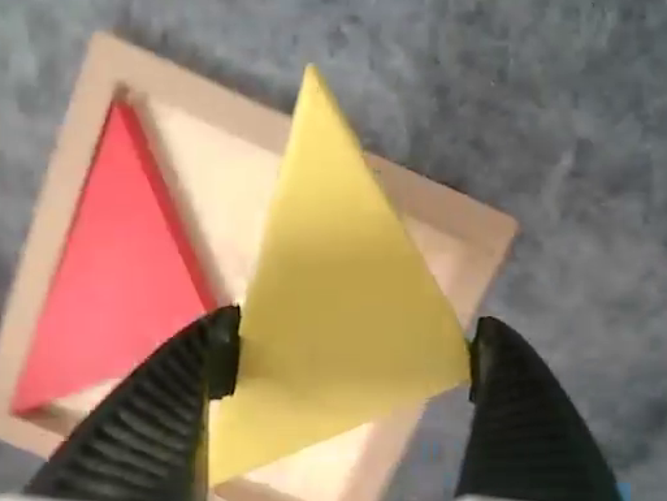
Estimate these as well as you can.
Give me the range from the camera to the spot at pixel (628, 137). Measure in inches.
6.4 in, roughly.
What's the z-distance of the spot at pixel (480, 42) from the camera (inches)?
Depth: 6.2 in.
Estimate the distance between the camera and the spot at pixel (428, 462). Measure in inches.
7.4 in or so.
